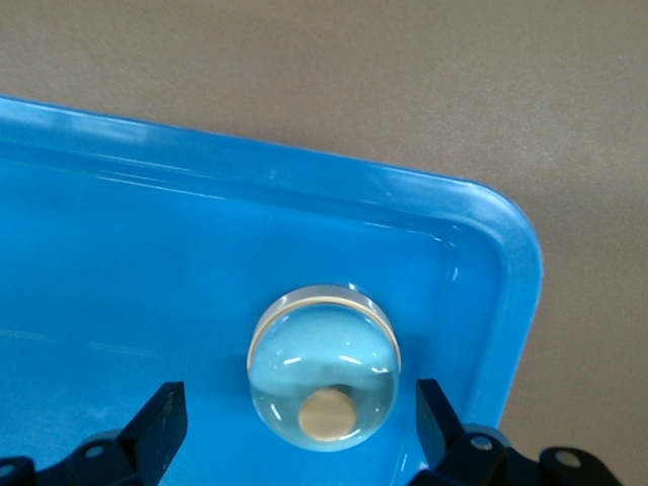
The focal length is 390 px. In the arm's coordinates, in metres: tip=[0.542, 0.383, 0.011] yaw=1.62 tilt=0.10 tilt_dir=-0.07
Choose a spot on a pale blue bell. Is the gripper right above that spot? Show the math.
Pale blue bell: pixel (324, 370)
Going straight down, the gripper lands at: (300, 387)
Error right in the image ≈ 0.011 m
Error up in the image ≈ 0.021 m
Image right, in the arm's axes = (cos(yaw), sin(yaw)) = (cos(1.62), sin(1.62)) = (-0.049, 0.999)
Image up, in the arm's axes = (-sin(yaw), cos(yaw)) = (-0.999, -0.049)
Move = error right × image right + error up × image up = 0.011 × (-0.049, 0.999) + 0.021 × (-0.999, -0.049) = (-0.022, 0.010) m
New position = tip + move = (0.542, 0.383) + (-0.022, 0.010) = (0.520, 0.393) m
Length of the move = √((-0.022)² + 0.010²) = 0.024 m
Lined up (within 0.02 m)? 0.024 ≥ 0.02, so no
